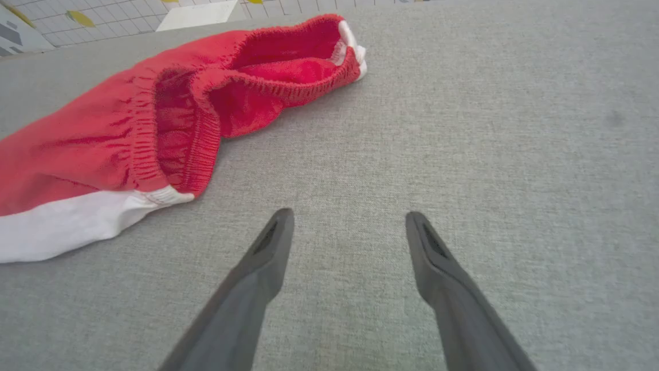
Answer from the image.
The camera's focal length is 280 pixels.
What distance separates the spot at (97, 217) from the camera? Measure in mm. I'd say 169 millimeters.
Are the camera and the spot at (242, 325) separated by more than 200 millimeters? no
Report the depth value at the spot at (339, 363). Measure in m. I'd estimate 0.125 meters.
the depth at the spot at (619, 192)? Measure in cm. Depth: 13.8 centimeters.
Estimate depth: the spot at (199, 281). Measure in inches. 6.1 inches.
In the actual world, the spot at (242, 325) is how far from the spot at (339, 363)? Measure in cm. I get 7.9 centimeters.
